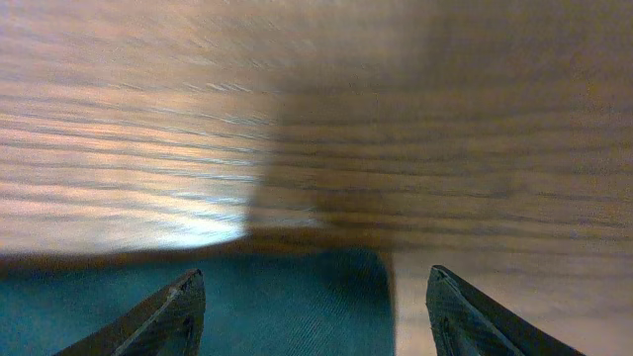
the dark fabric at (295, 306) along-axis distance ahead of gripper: 17 millimeters
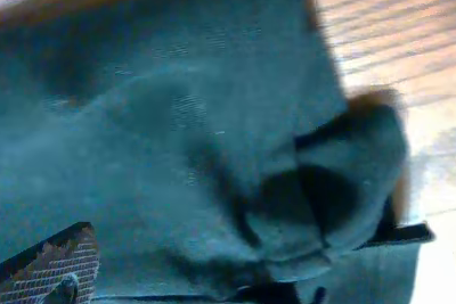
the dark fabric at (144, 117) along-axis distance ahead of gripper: 49 millimeters
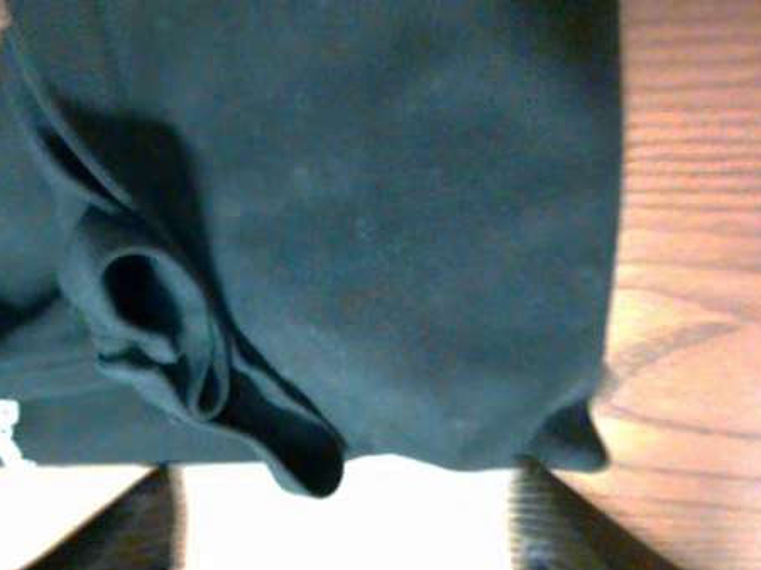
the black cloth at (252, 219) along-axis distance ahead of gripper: 92 millimeters
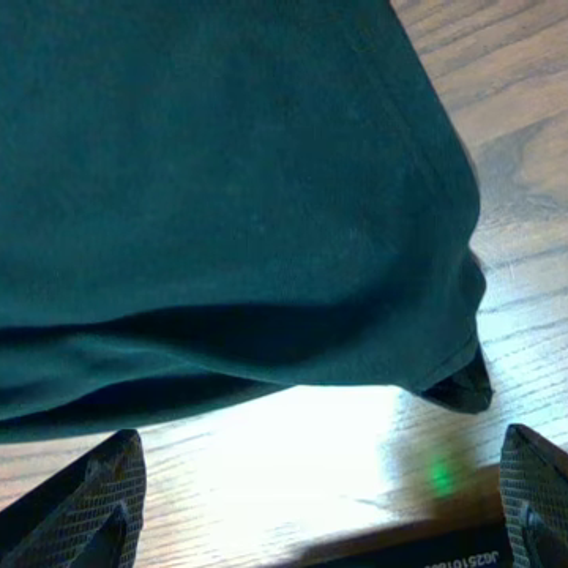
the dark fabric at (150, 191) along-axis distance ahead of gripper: 123 millimeters
